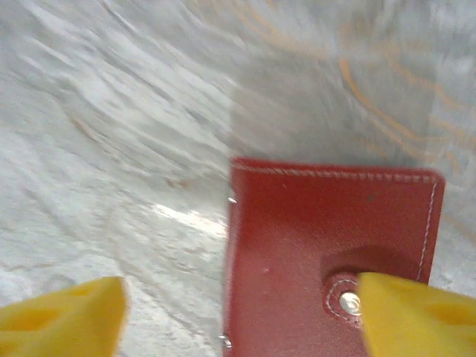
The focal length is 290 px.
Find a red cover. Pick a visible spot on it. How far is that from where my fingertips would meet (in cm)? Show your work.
Where the fingertips would meet: at (242, 288), depth ≈ 9.3 cm
Red cover: at (311, 227), depth ≈ 11.9 cm
Ahead = object depth - fingertip depth = 11.9 - 9.3 = 2.6 cm
Right of the fingertips ≈ 2.8 cm
Down from the fingertips ≈ -1.6 cm
Total distance = √(ahead² + right² + down²) = √(2.6² + 2.8² + (-1.6)²) = 4.1 cm
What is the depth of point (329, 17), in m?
0.110
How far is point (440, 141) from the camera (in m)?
0.109
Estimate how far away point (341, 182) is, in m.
0.114
